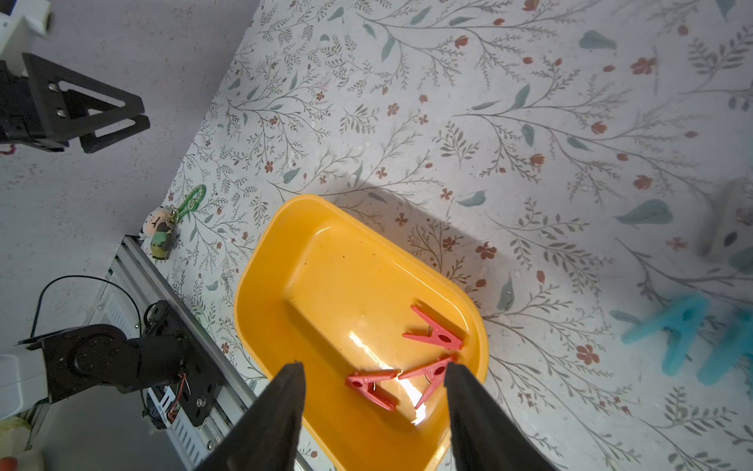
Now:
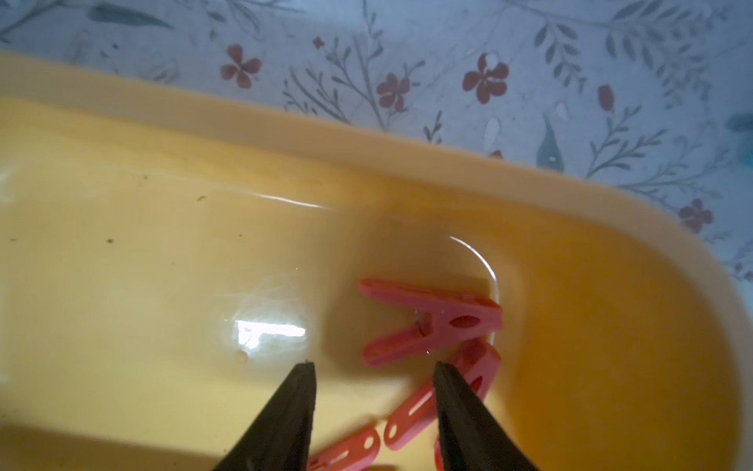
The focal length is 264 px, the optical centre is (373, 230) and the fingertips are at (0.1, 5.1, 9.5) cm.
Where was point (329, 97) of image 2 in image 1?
[425, 237]
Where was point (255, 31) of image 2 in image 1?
[410, 211]
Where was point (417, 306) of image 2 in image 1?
[429, 323]
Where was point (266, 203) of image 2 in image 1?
[391, 264]
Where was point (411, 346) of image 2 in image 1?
[421, 339]
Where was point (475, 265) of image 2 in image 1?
[455, 317]
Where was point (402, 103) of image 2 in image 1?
[450, 248]
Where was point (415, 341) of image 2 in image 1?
[424, 337]
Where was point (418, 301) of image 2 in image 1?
[430, 321]
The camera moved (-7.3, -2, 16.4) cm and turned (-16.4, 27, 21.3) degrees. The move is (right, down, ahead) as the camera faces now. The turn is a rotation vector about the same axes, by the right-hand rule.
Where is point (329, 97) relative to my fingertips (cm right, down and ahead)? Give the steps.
In image 1: (425, 237)
Lens distortion: small, but non-square pixels can throw off triangulation
Estimated depth ≈ 10.1 cm
Right of the camera ≈ -1.7 cm
Down from the camera ≈ -4.8 cm
Offset = (right, down, depth) - fingertips = (-1.7, -4.8, 10.1) - (0.1, 5.1, 9.5) = (-1.8, -9.9, 0.6) cm
Between the fingers? no
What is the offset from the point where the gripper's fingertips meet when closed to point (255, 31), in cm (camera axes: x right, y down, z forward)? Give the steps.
In image 1: (410, 211)
Lens distortion: small, but non-square pixels can throw off triangulation
Estimated depth ≈ 9.7 cm
Right of the camera ≈ -4.3 cm
Down from the camera ≈ -6.9 cm
Offset = (right, down, depth) - fingertips = (-4.3, -6.9, 9.7) - (0.1, 5.1, 9.5) = (-4.4, -12.0, 0.2) cm
Between the fingers? no
